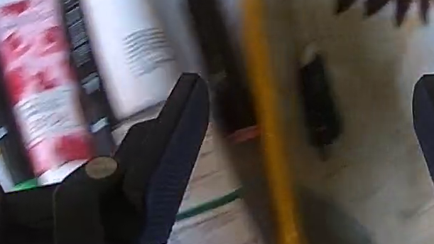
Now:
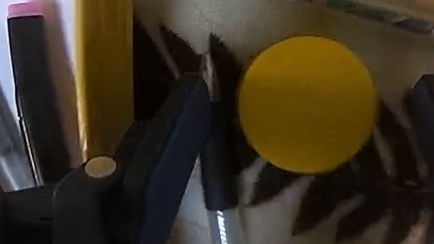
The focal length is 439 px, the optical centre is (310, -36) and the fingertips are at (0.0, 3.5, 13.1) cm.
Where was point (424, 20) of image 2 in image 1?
out of view
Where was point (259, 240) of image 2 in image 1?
[316, 18]
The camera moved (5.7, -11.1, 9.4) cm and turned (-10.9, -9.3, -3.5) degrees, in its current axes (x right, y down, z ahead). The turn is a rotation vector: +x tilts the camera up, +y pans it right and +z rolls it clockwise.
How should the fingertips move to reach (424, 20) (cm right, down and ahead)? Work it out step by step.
Same point in image 1: out of view, so can't triangulate
Depth by eye ~ 14.8 cm
Right of the camera = (x - centre x) * depth / focal length = (424 - 310) * 14.8 / 439 = 3.8 cm
Down from the camera = (y - centre y) * depth / focal length = (20 - (-36)) * 14.8 / 439 = 1.9 cm
From the fingertips = (right, down, depth) - fingertips = (3.8, 1.9, 14.8) - (0.0, 3.5, 13.1) = (3.8, -1.6, 1.7) cm
Between the fingers? no
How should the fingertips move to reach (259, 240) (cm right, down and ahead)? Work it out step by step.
Same point in image 1: (316, 18)
Lens distortion: too large to triangulate
Depth by eye ~ 12.9 cm
Right of the camera ~ -1.8 cm
Down from the camera ~ 9.5 cm
From the fingertips = (right, down, depth) - fingertips = (-1.8, 9.5, 12.9) - (0.0, 3.5, 13.1) = (-1.8, 6.0, -0.2) cm
Between the fingers? no
